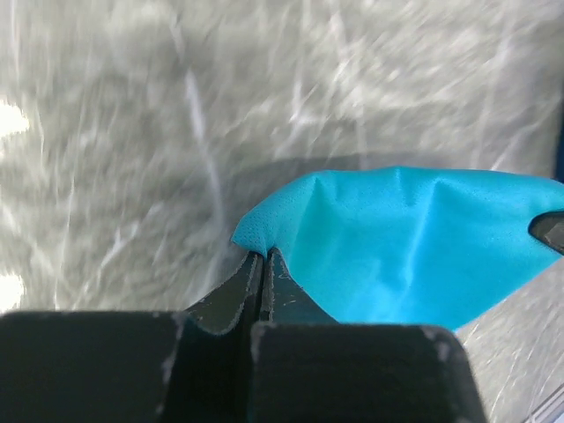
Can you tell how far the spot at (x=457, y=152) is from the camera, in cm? 29.4 cm
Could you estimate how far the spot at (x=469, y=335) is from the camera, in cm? 38.9 cm
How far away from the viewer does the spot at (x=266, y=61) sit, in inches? 7.4 in
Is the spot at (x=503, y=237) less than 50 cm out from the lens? yep
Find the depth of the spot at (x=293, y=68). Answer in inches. 7.7 in
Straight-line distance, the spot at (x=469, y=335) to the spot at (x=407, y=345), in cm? 42.9 cm
